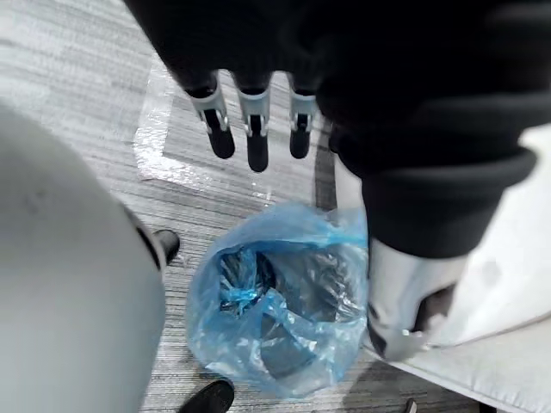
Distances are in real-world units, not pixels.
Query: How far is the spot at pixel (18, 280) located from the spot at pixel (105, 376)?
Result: 5 cm
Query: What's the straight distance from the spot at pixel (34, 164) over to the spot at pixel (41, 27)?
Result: 65 cm
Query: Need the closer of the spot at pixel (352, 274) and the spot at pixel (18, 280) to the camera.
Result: the spot at pixel (18, 280)
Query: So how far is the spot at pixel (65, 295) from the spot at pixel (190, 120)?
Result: 58 cm
